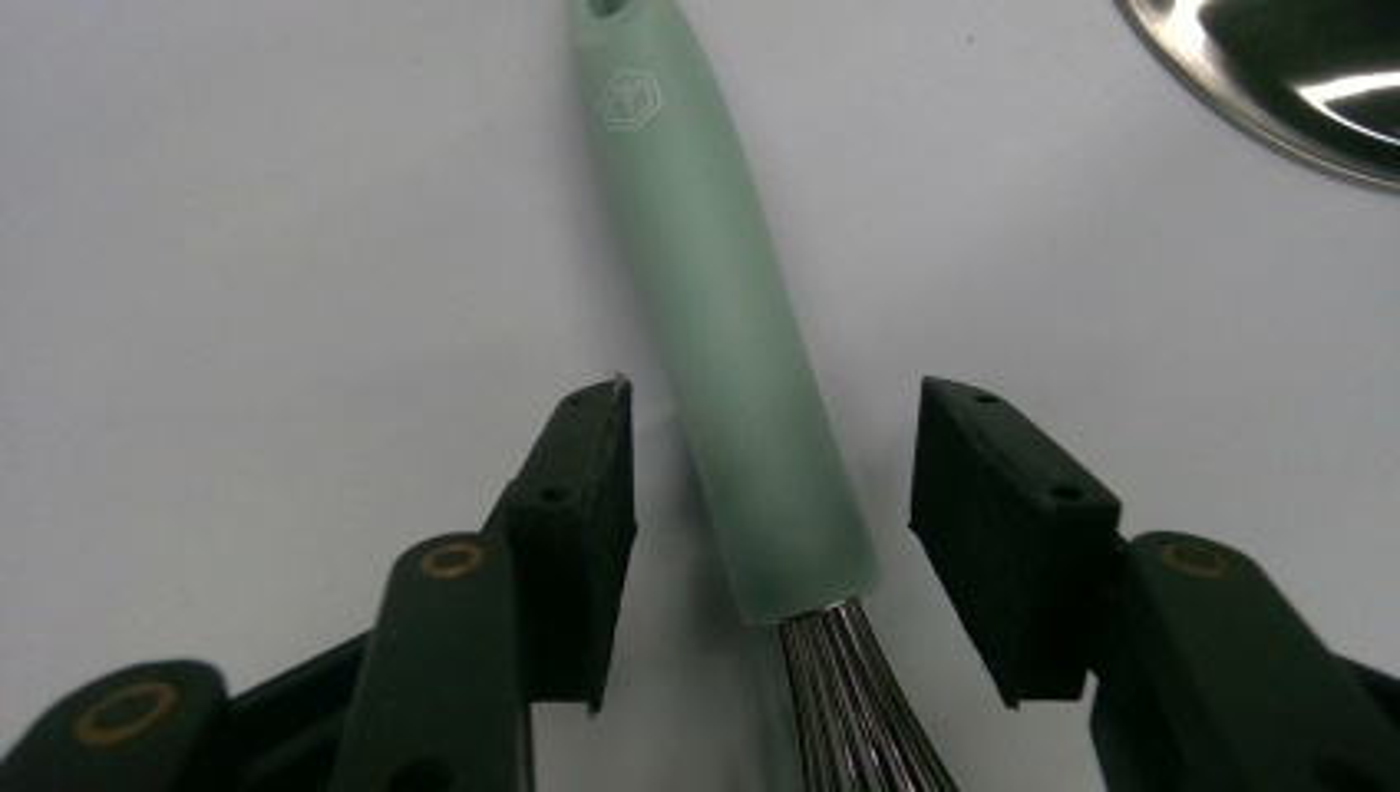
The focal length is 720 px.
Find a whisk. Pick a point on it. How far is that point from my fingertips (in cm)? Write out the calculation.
Where the fingertips would meet: at (765, 437), depth ≈ 11.2 cm
Whisk: at (681, 196), depth ≈ 10.9 cm
Forward = object depth − fingertip depth = 10.9 − 11.2 = -0.3 cm
Right of the fingertips ≈ -1.3 cm
Down from the fingertips ≈ -3.7 cm
Distance = √(forward² + right² + down²) = √((-0.3)² + (-1.3)² + (-3.7)²) = 3.9 cm
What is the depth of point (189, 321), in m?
0.127
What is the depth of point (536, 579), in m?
0.071
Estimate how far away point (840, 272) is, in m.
0.133
